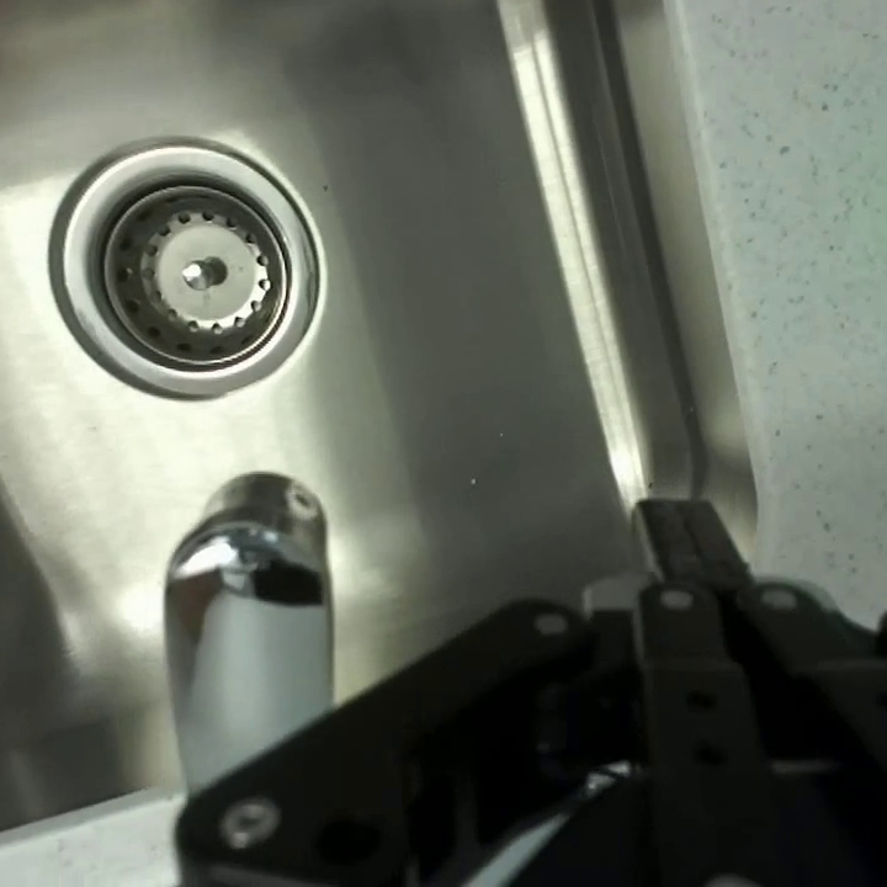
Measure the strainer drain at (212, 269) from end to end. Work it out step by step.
True size ≈ 11.4 cm
Opposite edges: (57, 269), (314, 269)
Apparent size = 314 − 57 = 257 px
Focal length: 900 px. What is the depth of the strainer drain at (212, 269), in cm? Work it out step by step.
Depth = focal length × true size / apparent size = 900 × 11.4 / 257 = 39.9 cm
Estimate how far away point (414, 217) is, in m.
0.419
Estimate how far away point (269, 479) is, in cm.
15.1
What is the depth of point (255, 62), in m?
0.396
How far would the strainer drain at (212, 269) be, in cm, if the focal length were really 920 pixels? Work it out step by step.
Depth = focal length × true size / apparent size = 920 × 11.4 / 257 = 40.8 cm
